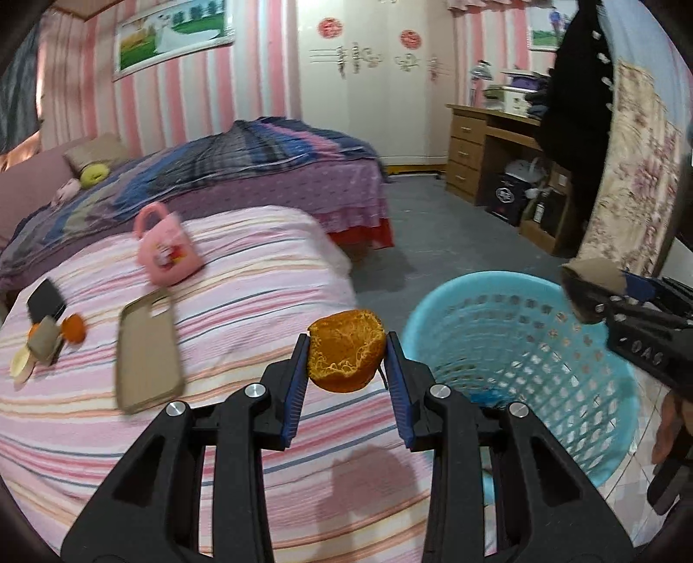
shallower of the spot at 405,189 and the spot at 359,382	spot at 359,382
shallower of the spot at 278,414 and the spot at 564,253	spot at 278,414
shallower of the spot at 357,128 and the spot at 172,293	spot at 172,293
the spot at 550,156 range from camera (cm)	95.4
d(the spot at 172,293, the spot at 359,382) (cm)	25.8
